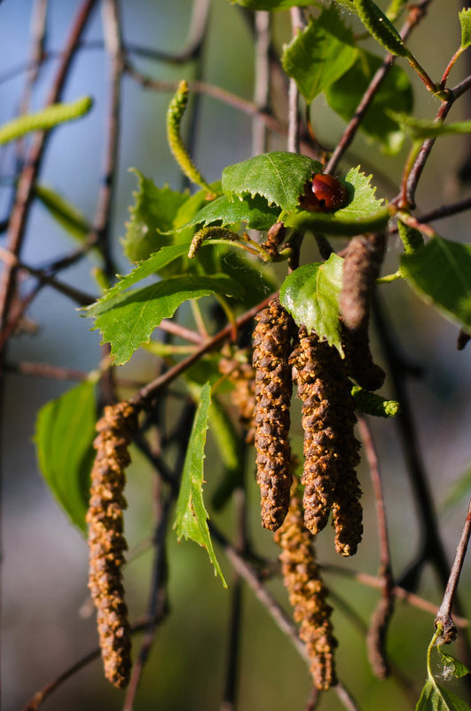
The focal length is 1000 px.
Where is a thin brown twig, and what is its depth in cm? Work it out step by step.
Position in the image: (385, 564)
Edges: (365, 418), (383, 677)
Span in the image = √((383 − 365)² + (677 − 418)²) = 260 px
Real span ≈ 4.4 cm
Depth = focal length × real span ÷ span in the image = 1000 × 4.4 ÷ 260 = 16.9 cm
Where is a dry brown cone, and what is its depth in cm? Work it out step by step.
Position in the image: (111, 538)
Edges: (111, 407), (111, 682)
Span in the image = 682 − 407 = 275 px
Real span ≈ 3.8 cm
Depth = focal length × real span ÷ span in the image = 1000 × 3.8 ÷ 275 = 13.8 cm
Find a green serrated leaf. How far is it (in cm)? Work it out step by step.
Position in the image: (193, 485)
Edges: (208, 383), (223, 585)
Span in the image = √((223 − 208)² + (585 − 383)²) = 203 px
Real span ≈ 2.7 cm
Depth = focal length × real span ÷ span in the image = 1000 × 2.7 ÷ 203 = 13.3 cm
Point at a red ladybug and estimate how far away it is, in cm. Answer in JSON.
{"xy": [324, 194], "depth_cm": 12.6}
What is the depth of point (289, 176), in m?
0.121
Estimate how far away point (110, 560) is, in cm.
13.6
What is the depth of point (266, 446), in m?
0.119
